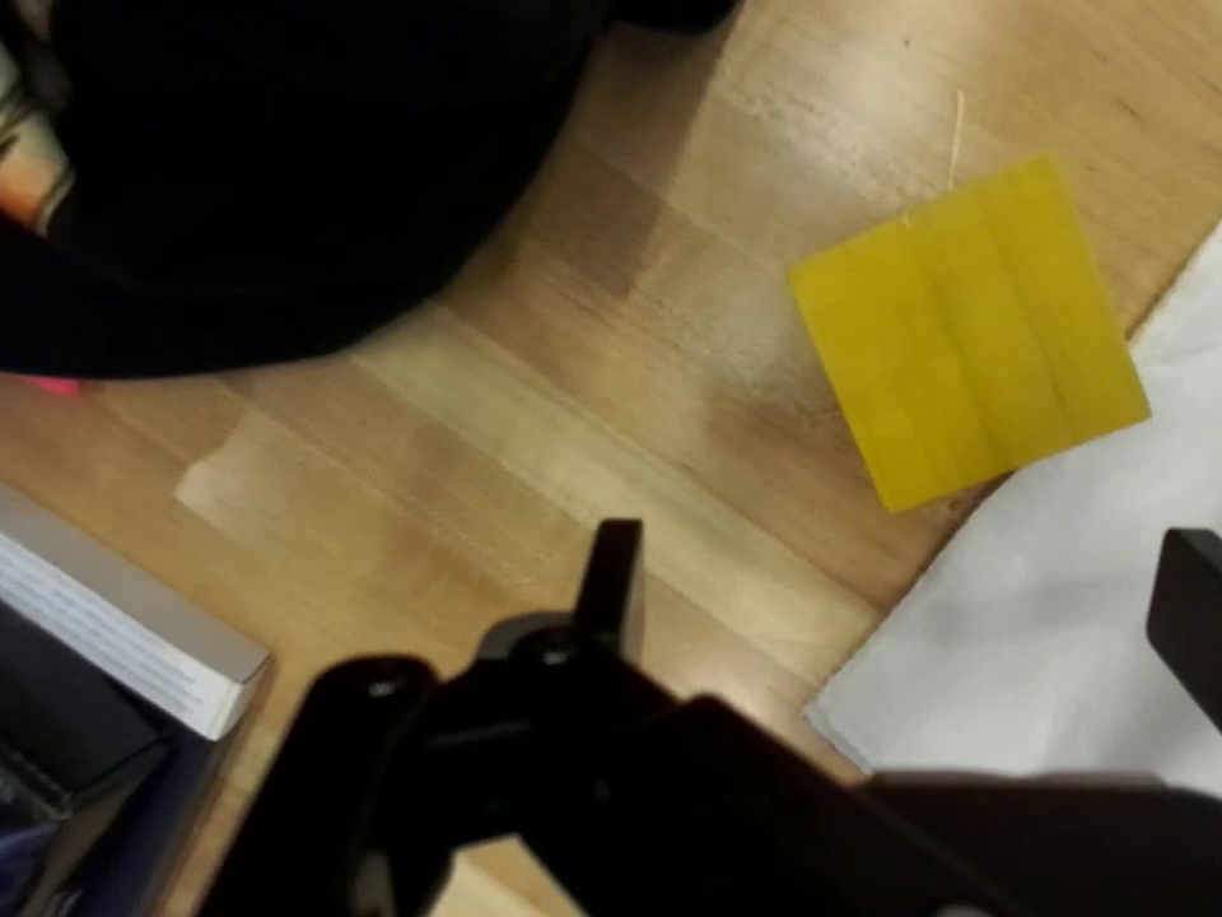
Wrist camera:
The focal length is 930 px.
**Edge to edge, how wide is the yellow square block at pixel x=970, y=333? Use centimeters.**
~5.0 centimeters

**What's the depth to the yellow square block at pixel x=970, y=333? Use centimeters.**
~16.5 centimeters

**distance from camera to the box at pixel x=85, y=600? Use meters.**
~0.248 meters

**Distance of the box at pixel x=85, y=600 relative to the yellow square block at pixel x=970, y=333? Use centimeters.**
~23.7 centimeters

